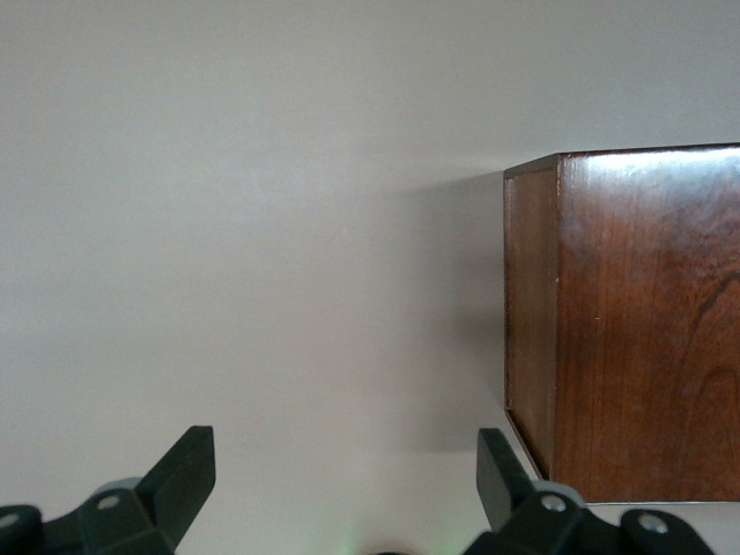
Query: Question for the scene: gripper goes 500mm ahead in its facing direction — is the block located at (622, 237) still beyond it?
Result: Nope
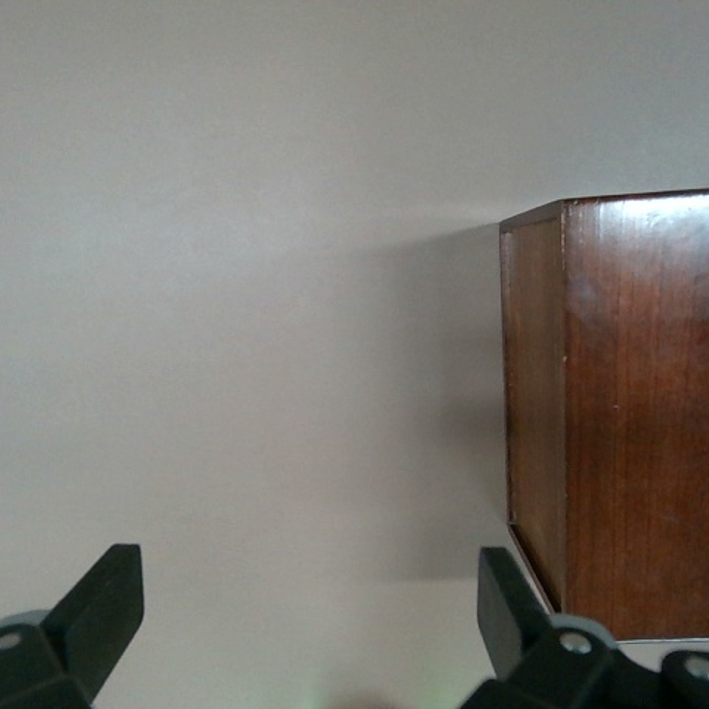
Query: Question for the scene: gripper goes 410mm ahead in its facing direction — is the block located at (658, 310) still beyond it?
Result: Nope
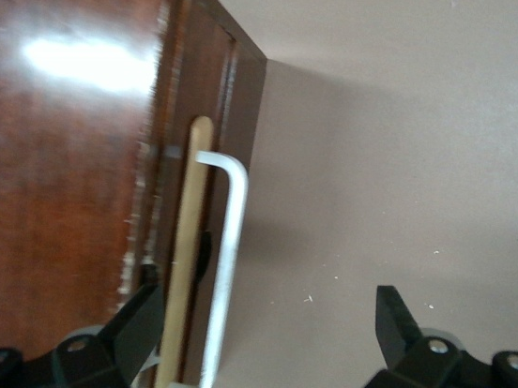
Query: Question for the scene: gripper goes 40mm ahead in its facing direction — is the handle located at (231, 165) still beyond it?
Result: Yep
